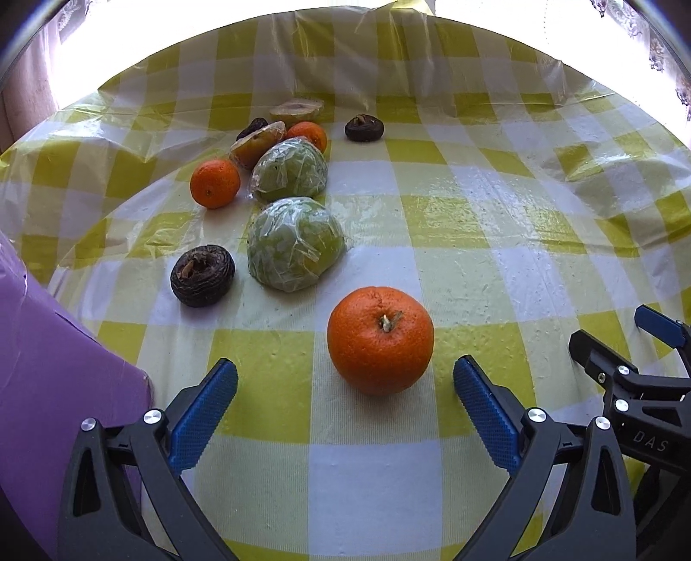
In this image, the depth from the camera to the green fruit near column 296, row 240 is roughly 0.131 metres.
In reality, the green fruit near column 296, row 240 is 0.055 metres wide.
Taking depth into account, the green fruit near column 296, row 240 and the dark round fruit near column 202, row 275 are 0.057 metres apart.
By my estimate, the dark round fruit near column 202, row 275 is 0.131 metres from the camera.
